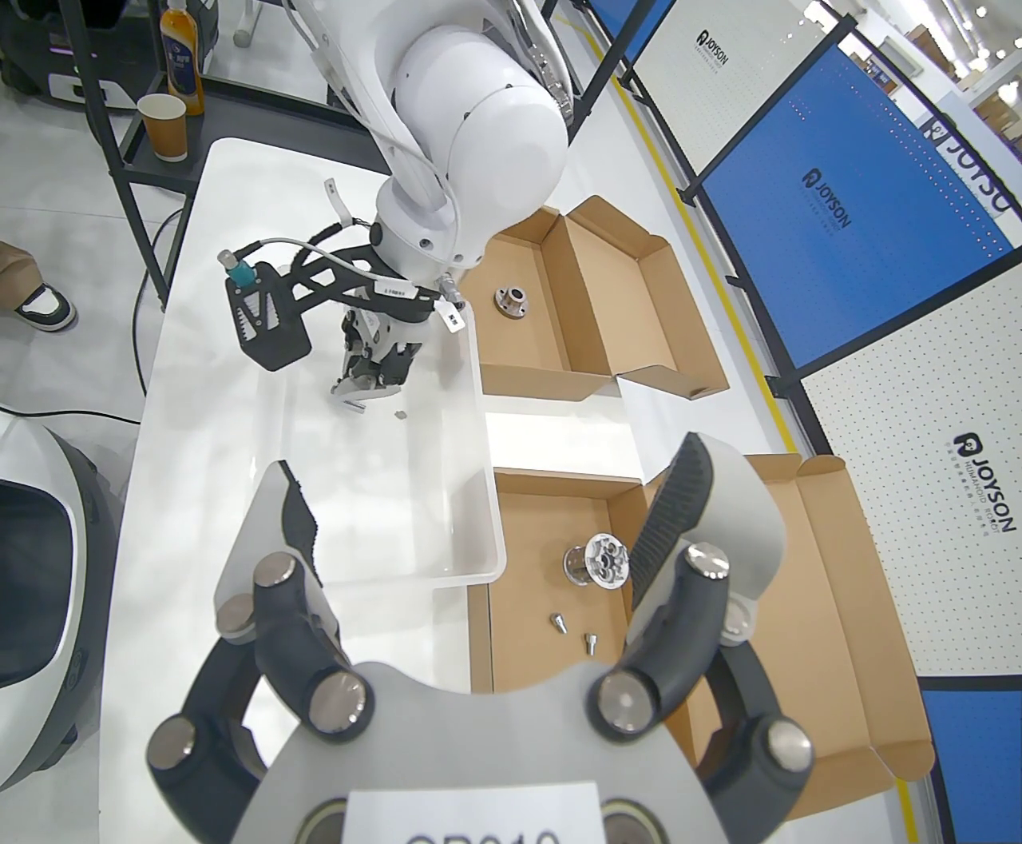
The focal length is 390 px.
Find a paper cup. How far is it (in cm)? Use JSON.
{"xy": [161, 113], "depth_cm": 48.5}
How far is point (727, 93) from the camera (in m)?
1.733
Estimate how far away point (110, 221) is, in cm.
81.4
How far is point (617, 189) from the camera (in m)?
1.900
